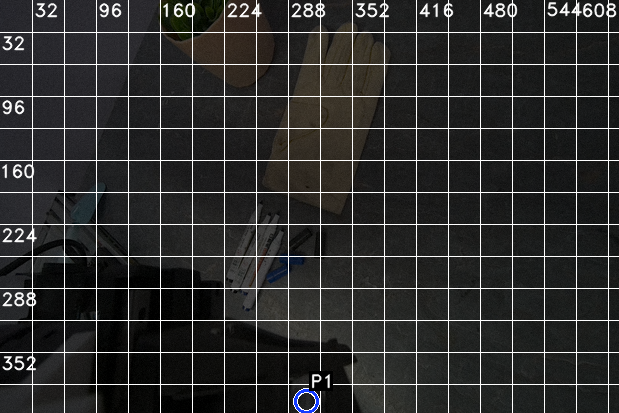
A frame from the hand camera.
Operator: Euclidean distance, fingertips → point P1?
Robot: Point P1 is 1.9 cm away.
